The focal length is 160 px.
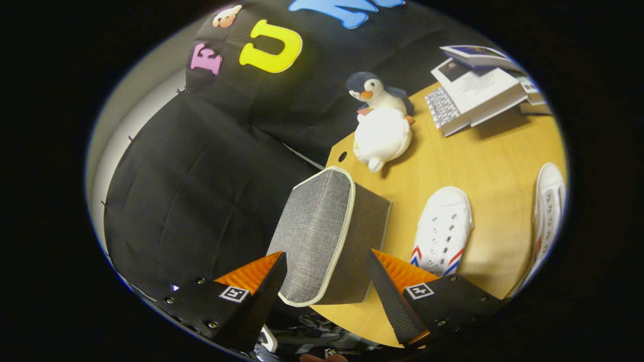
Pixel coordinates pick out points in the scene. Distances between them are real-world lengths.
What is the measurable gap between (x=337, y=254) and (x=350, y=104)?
0.669m

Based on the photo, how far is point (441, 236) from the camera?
0.537ft

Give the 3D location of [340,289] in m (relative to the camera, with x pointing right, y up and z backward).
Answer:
(0.021, -0.184, -0.213)

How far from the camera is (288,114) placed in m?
0.803

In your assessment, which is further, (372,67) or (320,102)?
(320,102)

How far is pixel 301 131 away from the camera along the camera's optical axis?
0.920 meters

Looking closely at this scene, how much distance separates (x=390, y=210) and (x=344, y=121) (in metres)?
0.591

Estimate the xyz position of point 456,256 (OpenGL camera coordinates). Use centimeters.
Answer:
(14.9, -9.1, -13.0)

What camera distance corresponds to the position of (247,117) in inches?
36.06

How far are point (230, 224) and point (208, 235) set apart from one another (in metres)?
0.160

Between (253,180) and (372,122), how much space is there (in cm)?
82.4

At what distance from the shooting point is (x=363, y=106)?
0.456m

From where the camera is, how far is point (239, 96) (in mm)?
736

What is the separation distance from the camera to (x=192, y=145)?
756 millimetres

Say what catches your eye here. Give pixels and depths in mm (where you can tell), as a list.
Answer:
- plush penguin (379,121): 340 mm
- wooden table (482,155)
- grey fabric storage box (327,236): 217 mm

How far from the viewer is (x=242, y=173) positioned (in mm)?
916

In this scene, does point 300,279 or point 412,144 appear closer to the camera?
point 300,279

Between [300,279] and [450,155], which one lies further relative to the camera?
[450,155]
